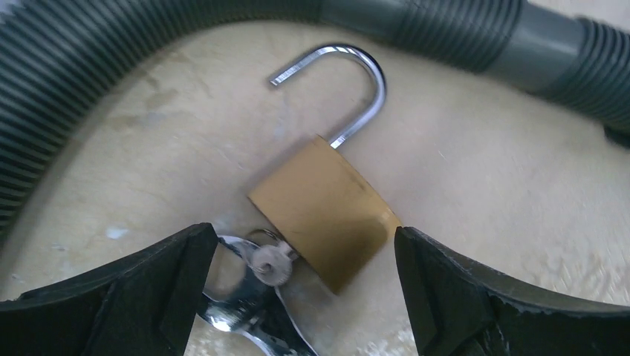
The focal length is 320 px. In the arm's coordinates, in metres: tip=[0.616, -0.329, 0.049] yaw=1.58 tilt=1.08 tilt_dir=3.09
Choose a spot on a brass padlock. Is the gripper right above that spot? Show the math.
Brass padlock: at (324, 219)
Going straight down, the gripper lands at: (301, 233)
Error right in the image ≈ 0.011 m
Error up in the image ≈ 0.007 m
Image right, in the arm's axes = (cos(yaw), sin(yaw)) = (cos(1.58), sin(1.58)) = (-0.009, 1.000)
Image up, in the arm's axes = (-sin(yaw), cos(yaw)) = (-1.000, -0.009)
Move = error right × image right + error up × image up = 0.011 × (-0.009, 1.000) + 0.007 × (-1.000, -0.009) = (-0.007, 0.011) m
Goal = tip + move = (0.616, -0.329) + (-0.007, 0.011) = (0.609, -0.318) m
Length of the move = √((-0.007)² + 0.011²) = 0.013 m
Lined up (within 0.02 m)? 0.013 < 0.02, so yes
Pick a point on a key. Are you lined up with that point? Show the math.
Key: at (270, 262)
Going straight down, the gripper lands at: (301, 233)
Error right in the image ≈ -0.015 m
Error up in the image ≈ -0.014 m
Image right, in the arm's axes = (cos(yaw), sin(yaw)) = (cos(1.58), sin(1.58)) = (-0.009, 1.000)
Image up, in the arm's axes = (-sin(yaw), cos(yaw)) = (-1.000, -0.009)
Move = error right × image right + error up × image up = -0.015 × (-0.009, 1.000) + (-0.014) × (-1.000, -0.009) = (0.014, -0.015) m
Goal = tip + move = (0.616, -0.329) + (0.014, -0.015) = (0.630, -0.344) m
Length of the move = √(0.014² + (-0.015)²) = 0.021 m
Lined up (within 0.02 m)? 0.021 ≥ 0.02, so no
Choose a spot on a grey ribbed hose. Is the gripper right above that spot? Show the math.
Grey ribbed hose: at (74, 89)
Going straight down, the gripper lands at: (301, 233)
Error right in the image ≈ -0.107 m
Error up in the image ≈ 0.063 m
Image right, in the arm's axes = (cos(yaw), sin(yaw)) = (cos(1.58), sin(1.58)) = (-0.009, 1.000)
Image up, in the arm's axes = (-sin(yaw), cos(yaw)) = (-1.000, -0.009)
Move = error right × image right + error up × image up = -0.107 × (-0.009, 1.000) + 0.063 × (-1.000, -0.009) = (-0.062, -0.108) m
Goal = tip + move = (0.616, -0.329) + (-0.062, -0.108) = (0.554, -0.437) m
Length of the move = √((-0.062)² + (-0.108)²) = 0.125 m
Lined up (within 0.02 m)? 0.125 ≥ 0.02, so no
